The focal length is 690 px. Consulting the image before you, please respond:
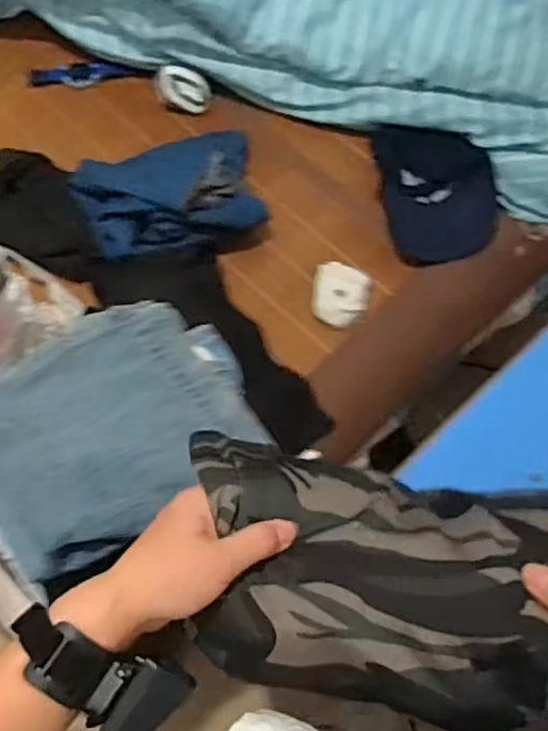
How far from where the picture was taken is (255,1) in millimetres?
1113

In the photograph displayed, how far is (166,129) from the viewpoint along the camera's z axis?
1180 millimetres

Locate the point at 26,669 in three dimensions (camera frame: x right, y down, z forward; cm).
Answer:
(-12.9, 15.9, 33.3)

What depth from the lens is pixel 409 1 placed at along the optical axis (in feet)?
3.668

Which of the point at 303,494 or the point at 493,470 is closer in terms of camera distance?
the point at 303,494

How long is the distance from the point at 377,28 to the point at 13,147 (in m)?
0.593

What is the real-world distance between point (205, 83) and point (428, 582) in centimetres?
99.7

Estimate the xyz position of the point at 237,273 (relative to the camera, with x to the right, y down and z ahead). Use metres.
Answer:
(-0.063, -0.137, 1.100)

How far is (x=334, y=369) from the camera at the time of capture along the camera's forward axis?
1076 millimetres

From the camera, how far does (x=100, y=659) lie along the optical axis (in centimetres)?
35.7

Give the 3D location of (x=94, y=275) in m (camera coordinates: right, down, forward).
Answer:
(-0.277, -0.134, 1.050)

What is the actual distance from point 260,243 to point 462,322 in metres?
0.362

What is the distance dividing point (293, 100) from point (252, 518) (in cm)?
92.1

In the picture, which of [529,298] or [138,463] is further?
[529,298]

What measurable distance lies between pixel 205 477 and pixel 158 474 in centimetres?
15.9

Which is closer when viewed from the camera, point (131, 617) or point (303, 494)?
point (131, 617)

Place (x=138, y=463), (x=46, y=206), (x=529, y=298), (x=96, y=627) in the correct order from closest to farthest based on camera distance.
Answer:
(x=96, y=627) → (x=138, y=463) → (x=46, y=206) → (x=529, y=298)

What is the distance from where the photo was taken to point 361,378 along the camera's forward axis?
111.7 centimetres

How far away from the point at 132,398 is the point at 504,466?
0.567m

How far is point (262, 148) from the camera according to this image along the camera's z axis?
119.1 centimetres

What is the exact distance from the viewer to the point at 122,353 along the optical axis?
24.60 inches

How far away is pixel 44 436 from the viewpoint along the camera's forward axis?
0.564m

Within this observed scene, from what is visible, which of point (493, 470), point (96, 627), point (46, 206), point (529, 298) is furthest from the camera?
point (529, 298)
